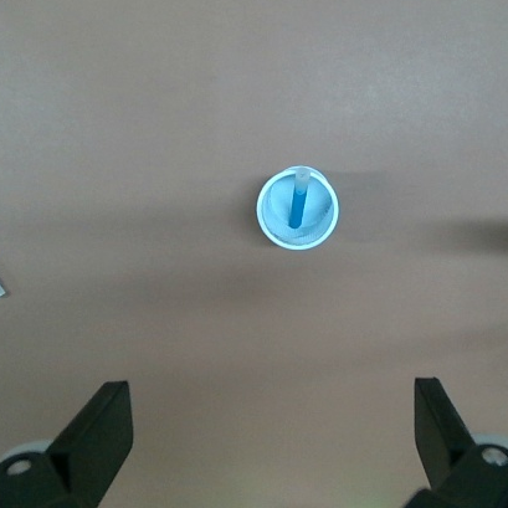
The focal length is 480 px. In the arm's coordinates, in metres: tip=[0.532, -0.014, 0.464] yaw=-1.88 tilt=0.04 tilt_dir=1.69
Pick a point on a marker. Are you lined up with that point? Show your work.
Marker: pixel (298, 201)
Going straight down, the gripper lands at: (306, 211)
Offset right in the image: about -0.008 m
Offset up in the image: about 0.015 m
Image right, in the arm's axes = (cos(yaw), sin(yaw)) = (cos(-1.88), sin(-1.88)) = (-0.304, -0.953)
Image up, in the arm's axes = (-sin(yaw), cos(yaw)) = (0.953, -0.304)
Move = offset right * image right + offset up * image up = -0.008 * (-0.304, -0.953) + 0.015 * (0.953, -0.304) = (0.017, 0.003) m
New position = tip + move = (0.532, -0.014) + (0.017, 0.003) = (0.549, -0.011) m
Distance to move = sqrt(0.017^2 + 0.003^2) = 0.017 m
Lined up (within 0.02 m)? 0.017 < 0.02, so yes
